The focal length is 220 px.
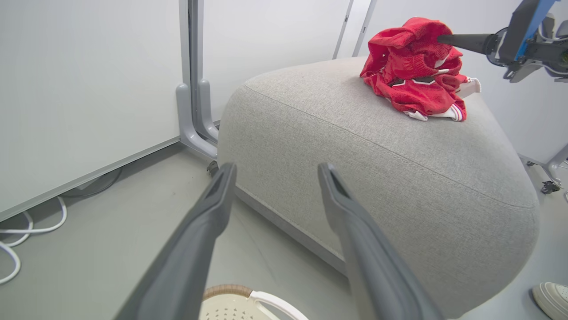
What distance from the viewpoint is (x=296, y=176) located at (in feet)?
1.25

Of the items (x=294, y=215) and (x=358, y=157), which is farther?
(x=294, y=215)

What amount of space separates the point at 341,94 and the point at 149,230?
521 millimetres

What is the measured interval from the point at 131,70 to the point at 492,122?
0.80 m

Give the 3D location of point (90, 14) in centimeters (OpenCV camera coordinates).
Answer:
(-35.8, -25.9, 37.5)

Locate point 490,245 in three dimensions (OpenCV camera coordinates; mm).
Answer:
(253, 112, 256)

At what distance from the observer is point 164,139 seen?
25.39 inches

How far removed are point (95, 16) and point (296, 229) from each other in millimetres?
565

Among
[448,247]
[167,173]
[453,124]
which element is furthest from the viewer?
[167,173]

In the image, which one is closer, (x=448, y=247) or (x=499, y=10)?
(x=448, y=247)

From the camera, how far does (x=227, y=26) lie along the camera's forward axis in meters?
0.65

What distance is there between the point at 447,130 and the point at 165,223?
24.20 inches

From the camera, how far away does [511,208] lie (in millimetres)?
254

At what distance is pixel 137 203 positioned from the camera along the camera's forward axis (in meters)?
0.55

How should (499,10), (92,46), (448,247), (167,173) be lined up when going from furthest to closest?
1. (499,10)
2. (167,173)
3. (92,46)
4. (448,247)

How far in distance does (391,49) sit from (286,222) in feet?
1.26

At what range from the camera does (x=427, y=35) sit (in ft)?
1.12

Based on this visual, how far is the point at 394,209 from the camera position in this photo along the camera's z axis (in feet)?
0.99

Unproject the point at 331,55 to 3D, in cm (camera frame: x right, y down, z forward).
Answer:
(30.8, -65.0, 142.5)

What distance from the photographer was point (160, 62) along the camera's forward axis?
534mm

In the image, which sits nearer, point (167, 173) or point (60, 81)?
point (60, 81)

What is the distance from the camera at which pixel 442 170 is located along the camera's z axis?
0.28 m

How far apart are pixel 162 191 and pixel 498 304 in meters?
0.91
